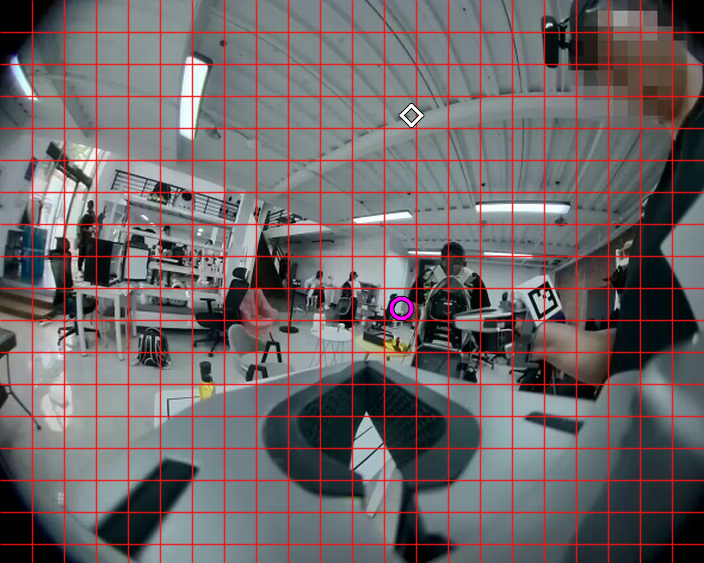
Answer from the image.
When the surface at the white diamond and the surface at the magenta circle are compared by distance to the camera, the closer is the surface at the white diamond.
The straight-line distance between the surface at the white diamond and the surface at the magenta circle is 5.07 m.
